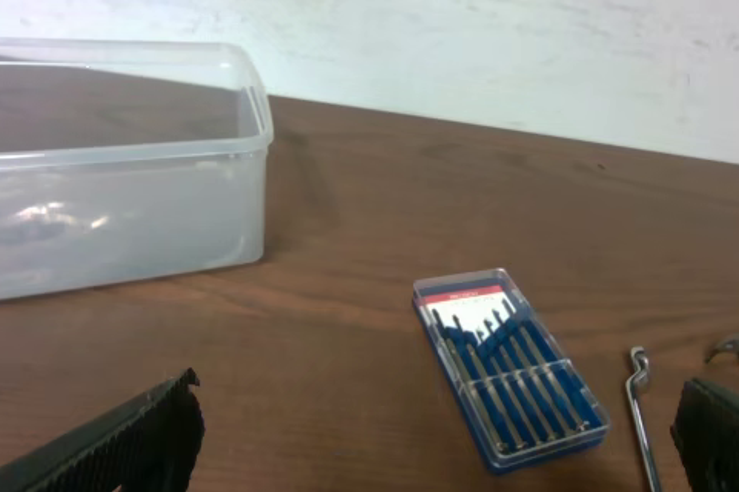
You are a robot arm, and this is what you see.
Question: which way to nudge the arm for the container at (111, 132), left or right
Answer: Left.

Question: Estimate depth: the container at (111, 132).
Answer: 38.3 cm.

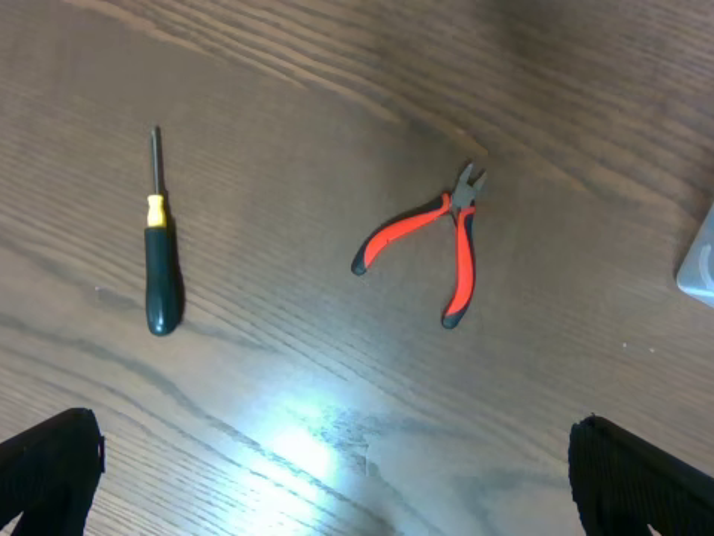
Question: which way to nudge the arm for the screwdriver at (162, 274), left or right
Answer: Left.

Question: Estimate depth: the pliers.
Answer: 32.8 cm.

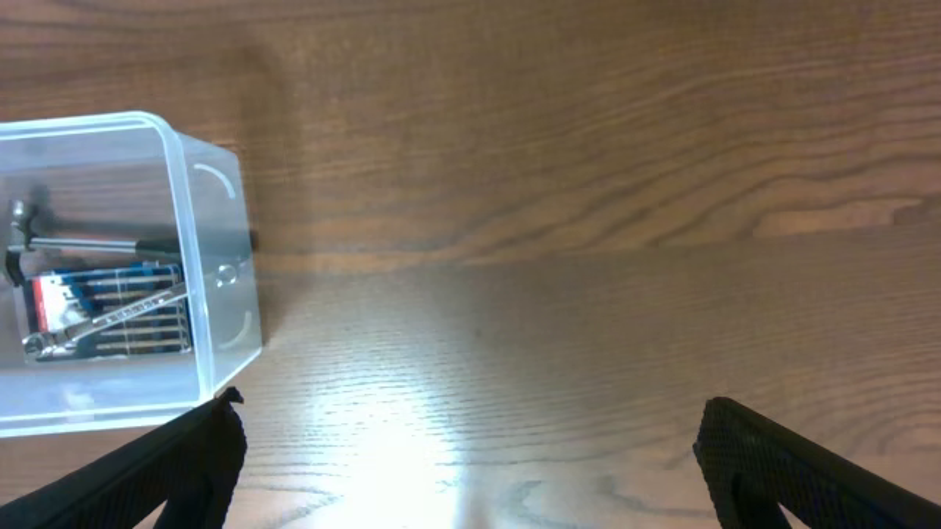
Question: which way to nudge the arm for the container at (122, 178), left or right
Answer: Left.

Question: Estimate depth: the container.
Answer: 37.1 cm.

